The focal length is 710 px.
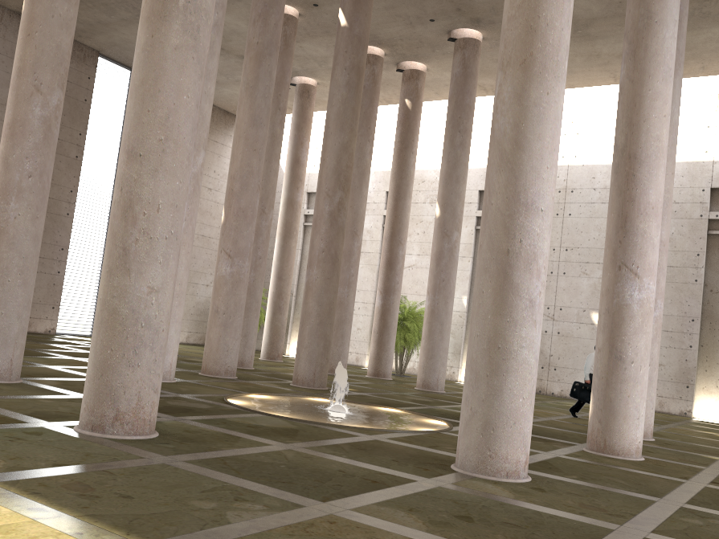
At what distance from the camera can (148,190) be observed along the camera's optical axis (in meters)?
7.51

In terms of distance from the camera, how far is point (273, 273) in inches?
1020

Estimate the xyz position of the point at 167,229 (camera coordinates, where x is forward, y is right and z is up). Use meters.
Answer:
(7.61, -2.07, 0.43)

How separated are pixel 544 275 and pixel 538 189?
0.96 m

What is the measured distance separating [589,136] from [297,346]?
1476cm

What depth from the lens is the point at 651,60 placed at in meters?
11.2

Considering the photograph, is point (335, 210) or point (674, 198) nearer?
point (335, 210)

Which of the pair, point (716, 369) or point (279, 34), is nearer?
point (279, 34)

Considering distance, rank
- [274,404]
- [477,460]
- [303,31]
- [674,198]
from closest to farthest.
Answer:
[477,460], [274,404], [303,31], [674,198]

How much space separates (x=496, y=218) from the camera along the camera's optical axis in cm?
801

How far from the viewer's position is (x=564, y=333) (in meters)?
25.0

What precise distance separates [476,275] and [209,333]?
941 cm

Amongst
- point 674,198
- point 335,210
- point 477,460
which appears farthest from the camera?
point 674,198

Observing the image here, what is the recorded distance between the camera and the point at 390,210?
2346 centimetres

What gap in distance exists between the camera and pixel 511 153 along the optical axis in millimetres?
8018

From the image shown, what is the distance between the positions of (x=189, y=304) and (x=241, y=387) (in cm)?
1696

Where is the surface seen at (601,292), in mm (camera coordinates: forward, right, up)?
(11310, 3803, -367)

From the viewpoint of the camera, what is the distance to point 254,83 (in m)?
16.6

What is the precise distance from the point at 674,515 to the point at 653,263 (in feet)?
16.2

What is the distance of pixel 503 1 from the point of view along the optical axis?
18.9 metres

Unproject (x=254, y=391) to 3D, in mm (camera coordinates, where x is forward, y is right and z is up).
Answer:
(13812, -2049, -2376)

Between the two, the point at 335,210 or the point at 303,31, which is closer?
the point at 335,210

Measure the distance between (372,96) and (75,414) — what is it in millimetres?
16582
